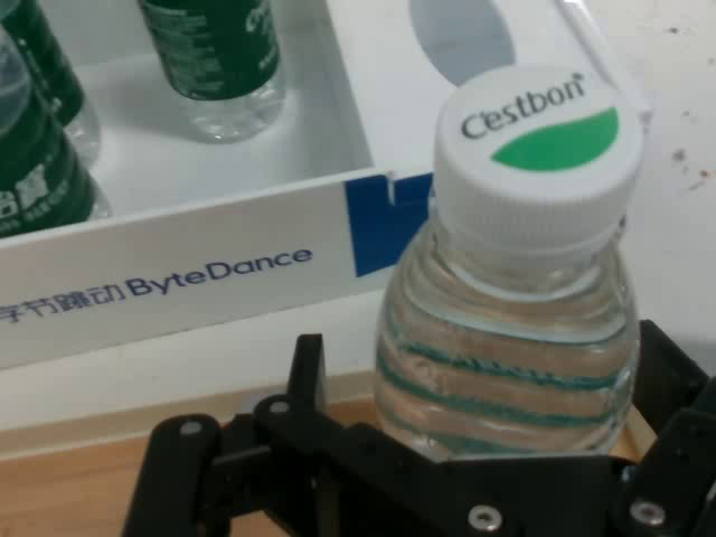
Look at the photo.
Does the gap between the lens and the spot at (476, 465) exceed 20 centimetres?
no
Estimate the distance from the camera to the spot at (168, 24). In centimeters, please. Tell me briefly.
Around 31 centimetres.
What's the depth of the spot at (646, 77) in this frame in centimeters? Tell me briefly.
Somewhere near 38 centimetres.
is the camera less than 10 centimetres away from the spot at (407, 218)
no
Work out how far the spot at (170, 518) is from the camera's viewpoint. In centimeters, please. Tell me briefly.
Roughly 10 centimetres from the viewpoint.
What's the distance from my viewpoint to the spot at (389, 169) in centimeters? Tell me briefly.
It's about 25 centimetres away.
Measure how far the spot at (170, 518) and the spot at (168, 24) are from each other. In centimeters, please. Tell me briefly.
It comes to 26 centimetres.
